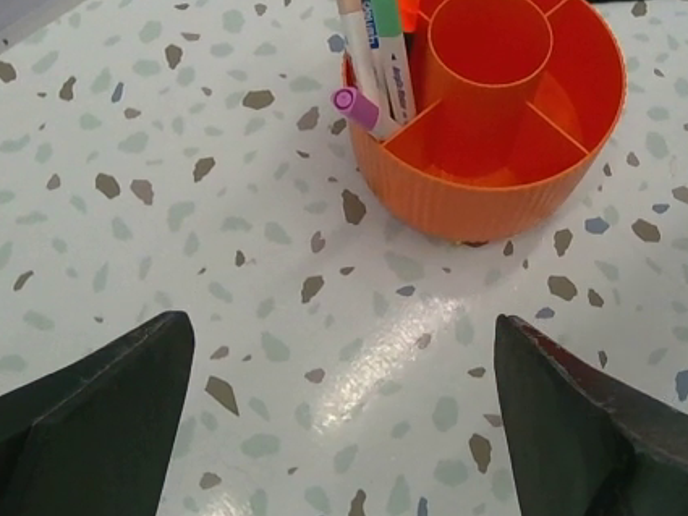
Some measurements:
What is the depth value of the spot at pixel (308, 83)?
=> 43.2 centimetres.
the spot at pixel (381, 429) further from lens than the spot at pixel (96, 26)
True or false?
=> False.
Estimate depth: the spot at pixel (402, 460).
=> 35.0 centimetres.
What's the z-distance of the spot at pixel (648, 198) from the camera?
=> 40.3 centimetres.
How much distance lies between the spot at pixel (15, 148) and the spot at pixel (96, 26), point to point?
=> 10.5 centimetres.
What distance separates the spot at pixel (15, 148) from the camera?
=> 41.4 centimetres.
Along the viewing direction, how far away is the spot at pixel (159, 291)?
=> 38.2 centimetres.
